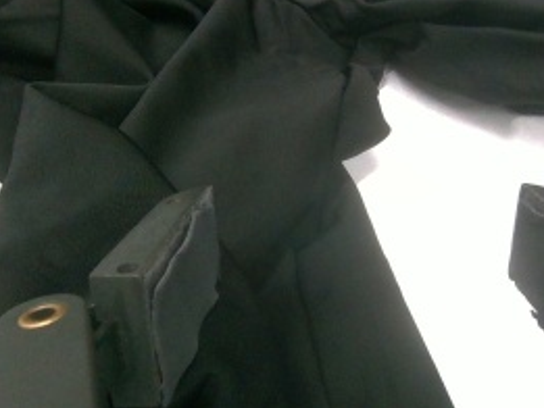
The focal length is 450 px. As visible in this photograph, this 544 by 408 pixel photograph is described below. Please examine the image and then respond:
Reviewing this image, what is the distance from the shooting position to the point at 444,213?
0.546 feet

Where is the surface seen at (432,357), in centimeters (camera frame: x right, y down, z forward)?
(5.0, 4.7, 13.6)

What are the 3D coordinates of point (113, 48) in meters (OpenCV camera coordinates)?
(-0.057, -0.057, 0.170)

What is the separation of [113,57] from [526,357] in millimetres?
175

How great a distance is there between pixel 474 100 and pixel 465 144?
0.030 metres

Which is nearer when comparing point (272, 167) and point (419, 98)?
point (272, 167)

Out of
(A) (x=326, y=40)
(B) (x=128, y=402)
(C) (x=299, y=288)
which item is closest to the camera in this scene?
(B) (x=128, y=402)

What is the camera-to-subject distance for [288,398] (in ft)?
0.409

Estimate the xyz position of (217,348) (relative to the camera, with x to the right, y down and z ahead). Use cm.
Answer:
(-1.2, 3.3, 10.6)

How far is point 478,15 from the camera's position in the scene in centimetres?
19.0

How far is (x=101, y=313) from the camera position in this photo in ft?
0.223

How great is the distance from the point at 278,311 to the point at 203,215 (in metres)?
0.056

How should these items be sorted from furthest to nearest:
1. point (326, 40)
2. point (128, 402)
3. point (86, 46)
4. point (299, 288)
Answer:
point (326, 40)
point (86, 46)
point (299, 288)
point (128, 402)

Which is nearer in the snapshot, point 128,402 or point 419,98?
point 128,402

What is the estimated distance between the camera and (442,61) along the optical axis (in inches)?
7.68

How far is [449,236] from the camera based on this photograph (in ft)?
0.528

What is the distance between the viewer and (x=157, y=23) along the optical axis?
0.200 meters

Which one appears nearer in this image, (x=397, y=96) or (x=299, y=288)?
(x=299, y=288)

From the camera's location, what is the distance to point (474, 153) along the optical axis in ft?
0.609

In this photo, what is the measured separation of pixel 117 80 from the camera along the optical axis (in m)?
0.167

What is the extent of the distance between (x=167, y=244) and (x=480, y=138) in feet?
0.536

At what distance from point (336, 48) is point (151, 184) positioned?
0.118 meters

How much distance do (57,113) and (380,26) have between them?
0.135 metres
